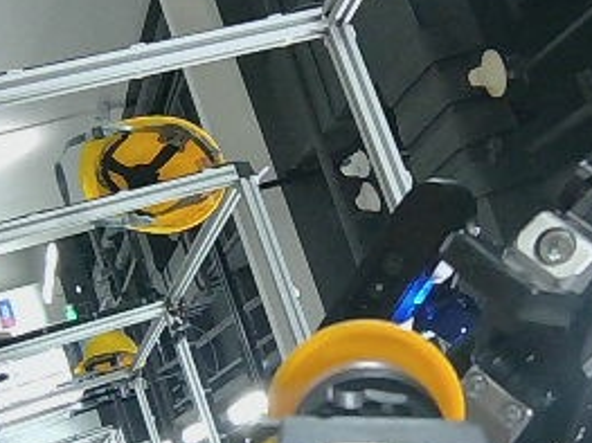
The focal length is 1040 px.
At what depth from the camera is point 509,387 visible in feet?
0.860

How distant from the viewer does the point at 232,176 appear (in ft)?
6.474

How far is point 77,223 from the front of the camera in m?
1.910

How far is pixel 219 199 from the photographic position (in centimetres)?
223.7

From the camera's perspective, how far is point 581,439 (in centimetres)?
30.2

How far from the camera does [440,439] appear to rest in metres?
0.156

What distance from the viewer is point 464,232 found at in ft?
1.056
